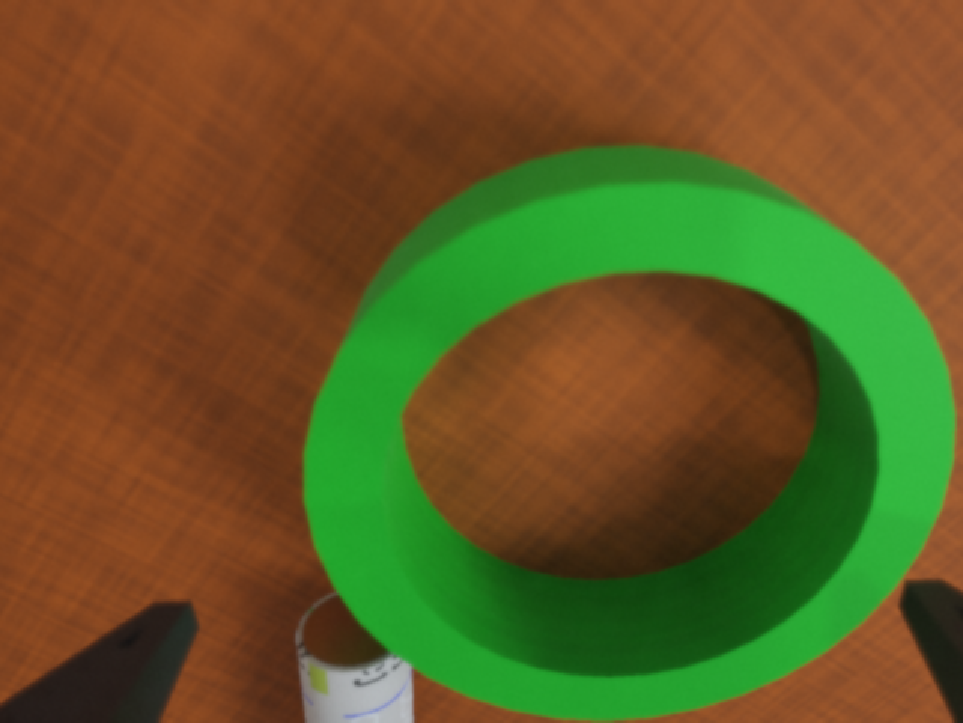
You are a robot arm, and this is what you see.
the roll of tape located at 694,606 lateral side vs the fingertips: Right
which closer to hand, the surface at 417,646 or the surface at 176,127: The surface at 417,646
the roll of tape located at 694,606 forward offset from the gripper tips along the gripper's axis: 1.3 in
the roll of tape located at 694,606 vertical misalignment, end effector frame: Down 1.4 in
